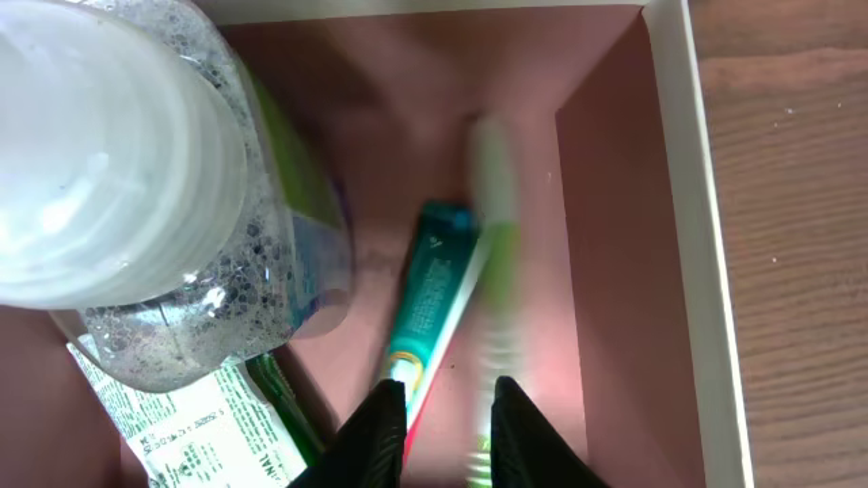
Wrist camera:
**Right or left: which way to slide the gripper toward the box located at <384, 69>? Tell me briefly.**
Left!

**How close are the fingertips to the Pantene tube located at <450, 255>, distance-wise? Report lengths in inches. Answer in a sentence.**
Distance is 3.3 in.

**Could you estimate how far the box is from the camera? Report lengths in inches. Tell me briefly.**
Depth: 7.4 in.

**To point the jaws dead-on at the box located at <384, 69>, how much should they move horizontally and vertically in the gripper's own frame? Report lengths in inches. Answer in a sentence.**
You'd move 0.9 in left and 2.2 in up.

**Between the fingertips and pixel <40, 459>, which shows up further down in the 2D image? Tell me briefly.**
In the 2D image, pixel <40, 459> appears further down.

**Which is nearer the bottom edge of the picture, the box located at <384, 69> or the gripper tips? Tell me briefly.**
The gripper tips are nearer the bottom of the picture than the box located at <384, 69>.

